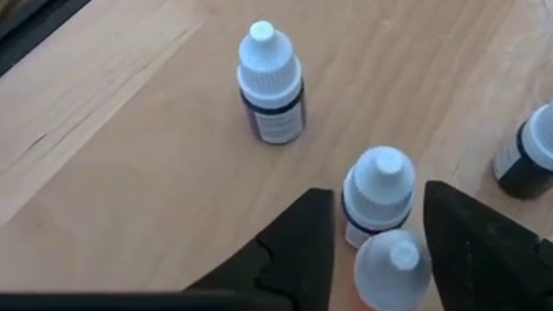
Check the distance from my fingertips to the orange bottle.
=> 2 centimeters
